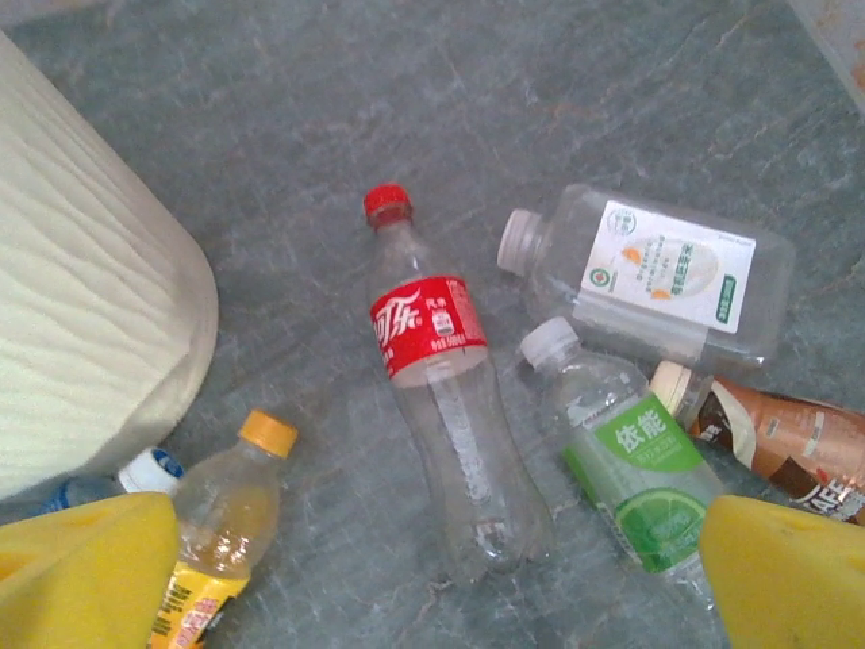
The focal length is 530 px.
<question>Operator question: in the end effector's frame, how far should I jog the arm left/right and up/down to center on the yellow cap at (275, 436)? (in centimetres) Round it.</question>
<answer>9 to the left, 12 down</answer>
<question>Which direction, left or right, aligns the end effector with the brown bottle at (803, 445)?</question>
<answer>right</answer>
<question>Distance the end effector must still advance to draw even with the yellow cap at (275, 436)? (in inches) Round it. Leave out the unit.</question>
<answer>7</answer>
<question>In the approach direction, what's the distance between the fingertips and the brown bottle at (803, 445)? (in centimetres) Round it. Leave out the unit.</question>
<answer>14</answer>
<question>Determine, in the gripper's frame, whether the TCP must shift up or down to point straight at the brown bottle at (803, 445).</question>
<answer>down</answer>
